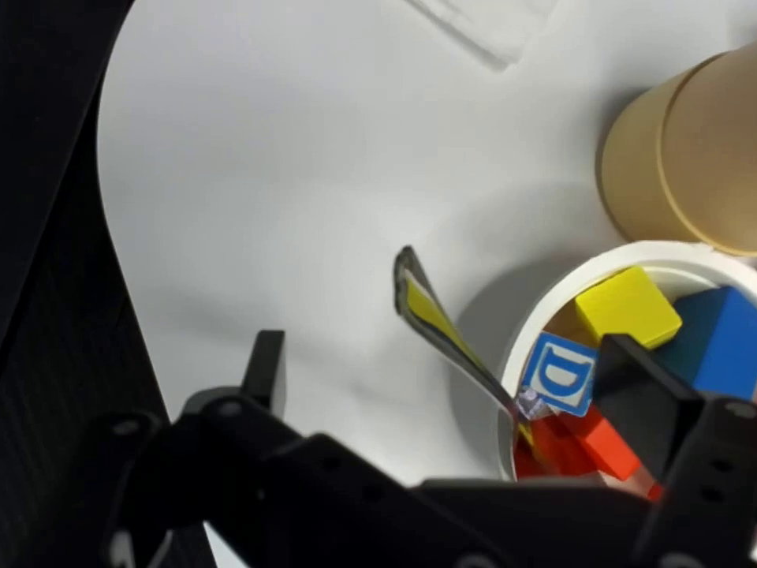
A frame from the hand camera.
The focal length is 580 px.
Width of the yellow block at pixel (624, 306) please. It's about 3.3 centimeters across.
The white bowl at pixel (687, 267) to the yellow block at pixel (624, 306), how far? ~3.6 centimeters
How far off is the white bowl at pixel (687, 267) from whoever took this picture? Close to 25.1 centimeters.
